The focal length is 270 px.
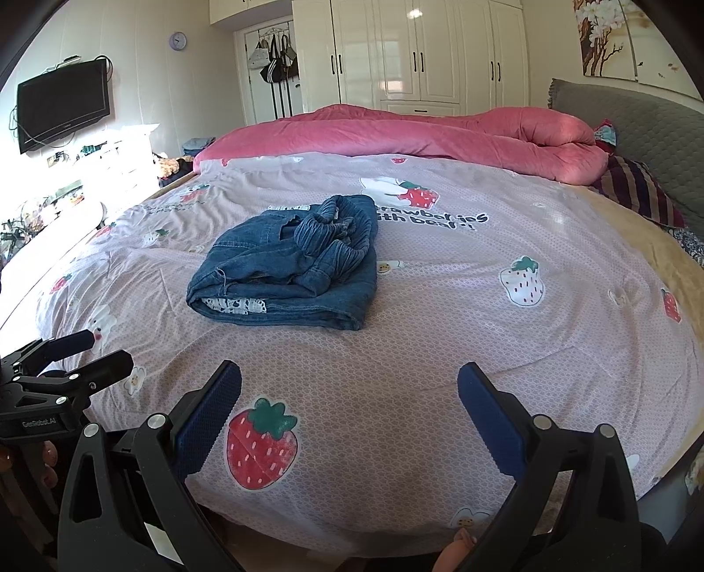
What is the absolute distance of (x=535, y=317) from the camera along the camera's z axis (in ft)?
0.656

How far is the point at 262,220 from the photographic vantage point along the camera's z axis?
11.52 inches

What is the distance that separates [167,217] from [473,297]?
2.059ft

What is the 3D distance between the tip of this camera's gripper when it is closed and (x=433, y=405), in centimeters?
7.3

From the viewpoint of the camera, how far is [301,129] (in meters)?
0.777

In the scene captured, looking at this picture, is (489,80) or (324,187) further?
(489,80)

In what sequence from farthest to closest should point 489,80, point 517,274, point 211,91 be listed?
point 211,91 > point 489,80 > point 517,274

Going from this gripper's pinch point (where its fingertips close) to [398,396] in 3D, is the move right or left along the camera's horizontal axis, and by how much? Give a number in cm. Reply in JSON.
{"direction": "right", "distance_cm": 3.2}

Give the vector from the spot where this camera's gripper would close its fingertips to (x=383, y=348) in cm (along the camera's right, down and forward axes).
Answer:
(2.4, 0.8, 7.1)

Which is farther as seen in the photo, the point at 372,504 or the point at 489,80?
the point at 489,80

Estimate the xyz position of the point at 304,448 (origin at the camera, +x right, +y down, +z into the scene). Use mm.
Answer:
(-29, 101, 149)

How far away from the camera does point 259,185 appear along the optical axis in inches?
22.75

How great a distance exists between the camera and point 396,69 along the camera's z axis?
192.1 cm

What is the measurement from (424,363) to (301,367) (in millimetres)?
90

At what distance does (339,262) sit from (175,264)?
272 millimetres

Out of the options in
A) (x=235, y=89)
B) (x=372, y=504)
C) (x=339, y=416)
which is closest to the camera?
(x=372, y=504)

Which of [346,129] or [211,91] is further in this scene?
[211,91]

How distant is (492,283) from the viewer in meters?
0.242

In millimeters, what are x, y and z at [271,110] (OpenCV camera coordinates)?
(-1010, -2313, 2822)

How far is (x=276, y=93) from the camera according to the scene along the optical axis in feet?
8.691

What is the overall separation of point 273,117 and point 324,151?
9.710 ft

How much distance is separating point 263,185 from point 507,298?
551 millimetres

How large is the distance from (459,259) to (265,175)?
54.5cm

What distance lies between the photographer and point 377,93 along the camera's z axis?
6.968 feet

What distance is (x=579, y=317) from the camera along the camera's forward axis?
7.38 inches

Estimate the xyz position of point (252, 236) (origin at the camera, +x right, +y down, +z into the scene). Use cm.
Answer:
(-10.2, -5.6, 26.7)

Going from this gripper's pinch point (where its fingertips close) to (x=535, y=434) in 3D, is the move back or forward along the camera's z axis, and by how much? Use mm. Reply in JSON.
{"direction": "back", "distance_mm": 74}
